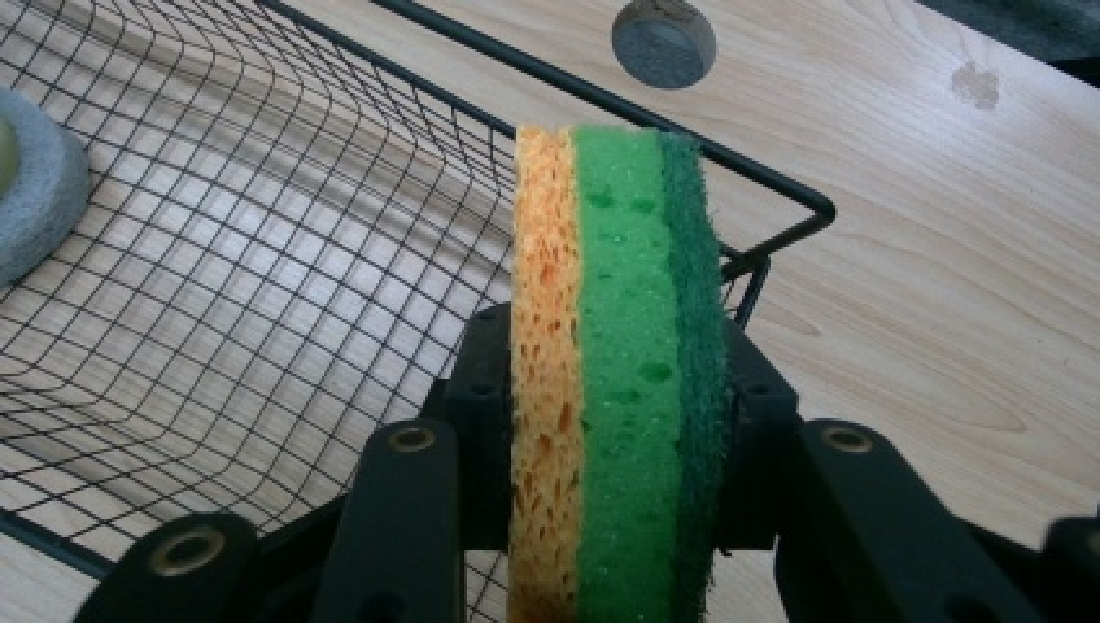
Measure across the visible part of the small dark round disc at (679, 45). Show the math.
Physical size ≈ 4.9 cm
Opposite edges: (613, 45), (717, 45)
Size in pixels = 717 - 613 = 104 px
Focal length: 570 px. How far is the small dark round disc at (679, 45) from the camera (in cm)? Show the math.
Depth = focal length * physical size / size in pixels = 570 * 4.9 / 104 = 26.9 cm
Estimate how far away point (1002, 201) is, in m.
0.261
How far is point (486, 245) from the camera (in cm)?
23.1
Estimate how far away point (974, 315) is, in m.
0.248
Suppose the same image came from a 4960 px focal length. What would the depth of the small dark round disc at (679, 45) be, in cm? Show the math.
Depth = focal length * physical size / size in pixels = 4960 * 4.9 / 104 = 233.7 cm
